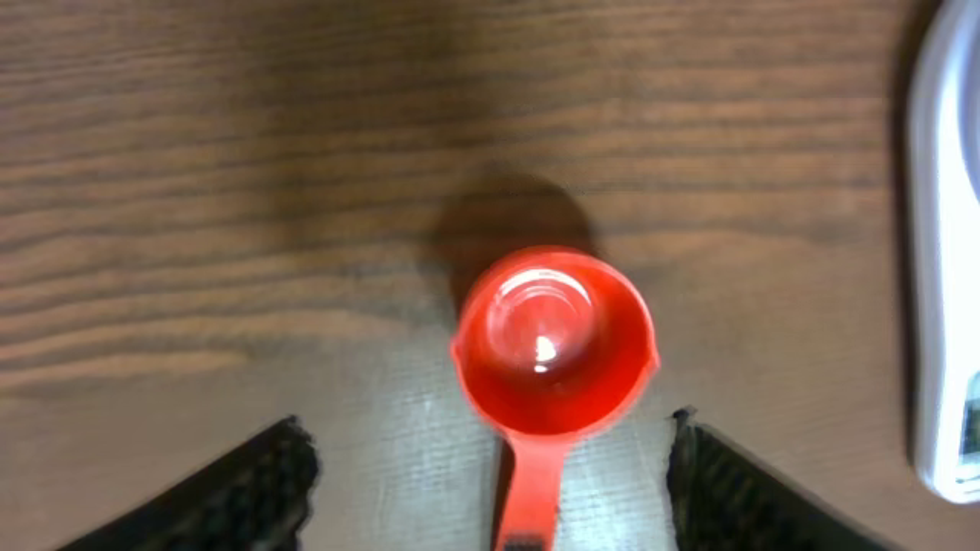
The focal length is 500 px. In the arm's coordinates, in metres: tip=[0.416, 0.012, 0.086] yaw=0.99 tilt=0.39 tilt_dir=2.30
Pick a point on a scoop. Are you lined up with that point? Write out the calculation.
Scoop: pixel (553, 349)
Spot straight below the gripper: (469, 366)
Error right in the picture ≈ 0.033 m
Error up in the picture ≈ -0.001 m
Picture right, in the arm's axes = (cos(yaw), sin(yaw)) = (cos(0.99), sin(0.99)) = (0.549, 0.836)
Picture up, in the arm's axes = (-sin(yaw), cos(yaw)) = (-0.836, 0.549)
Move = error right × picture right + error up × picture up = 0.033 × (0.549, 0.836) + (-0.001) × (-0.836, 0.549) = (0.019, 0.027) m
New position = tip + move = (0.416, 0.012) + (0.019, 0.027) = (0.435, 0.039) m
Length of the move = √(0.019² + 0.027²) = 0.033 m
Lined up (within 0.02 m)? 0.033 ≥ 0.02, so no
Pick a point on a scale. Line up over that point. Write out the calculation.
Scale: pixel (944, 115)
Spot straight below the gripper: (469, 366)
Error right in the picture ≈ 0.166 m
Error up in the picture ≈ 0.085 m
Picture right, in the arm's axes = (cos(yaw), sin(yaw)) = (cos(0.99), sin(0.99)) = (0.549, 0.836)
Picture up, in the arm's axes = (-sin(yaw), cos(yaw)) = (-0.836, 0.549)
Move = error right × picture right + error up × picture up = 0.166 × (0.549, 0.836) + 0.085 × (-0.836, 0.549) = (0.020, 0.185) m
New position = tip + move = (0.416, 0.012) + (0.020, 0.185) = (0.436, 0.197) m
Length of the move = √(0.020² + 0.185²) = 0.186 m
Lined up to begin with (within 0.02 m)? 0.186 ≥ 0.02, so no
